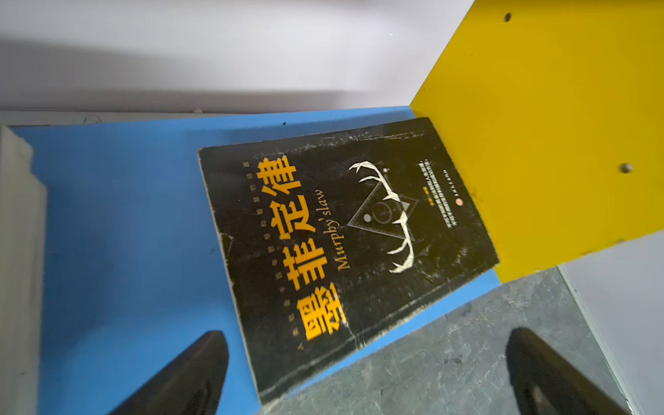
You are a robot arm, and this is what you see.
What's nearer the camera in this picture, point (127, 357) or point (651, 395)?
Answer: point (127, 357)
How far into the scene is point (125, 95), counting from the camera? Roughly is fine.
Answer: 0.39 metres
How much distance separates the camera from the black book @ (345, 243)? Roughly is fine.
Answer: 0.21 metres
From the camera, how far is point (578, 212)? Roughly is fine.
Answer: 0.17 metres
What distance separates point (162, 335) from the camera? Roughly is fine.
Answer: 0.18 metres
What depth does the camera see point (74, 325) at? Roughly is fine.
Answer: 0.17 metres
